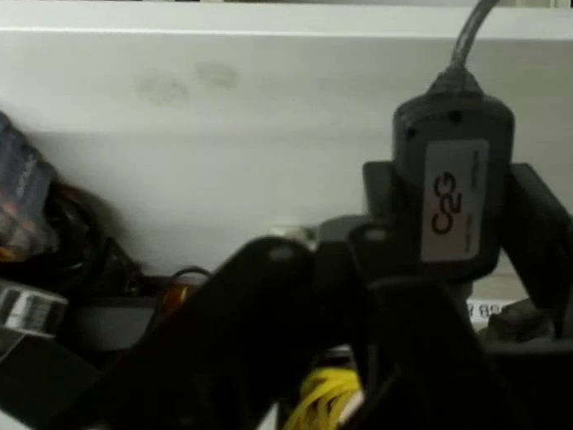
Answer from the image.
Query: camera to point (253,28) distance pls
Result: About 24.7 centimeters.
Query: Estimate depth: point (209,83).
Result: Estimated at 27.2 centimeters.
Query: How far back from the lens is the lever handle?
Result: I'd need a view that shows the lever handle, and this one doesn't.
